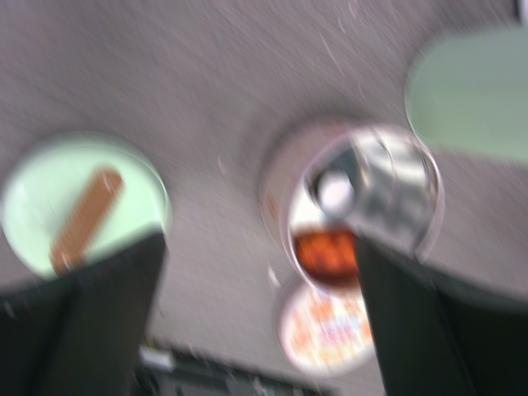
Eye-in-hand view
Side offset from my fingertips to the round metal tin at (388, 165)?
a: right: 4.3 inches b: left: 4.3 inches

a

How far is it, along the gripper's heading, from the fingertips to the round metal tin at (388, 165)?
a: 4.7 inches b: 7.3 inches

a

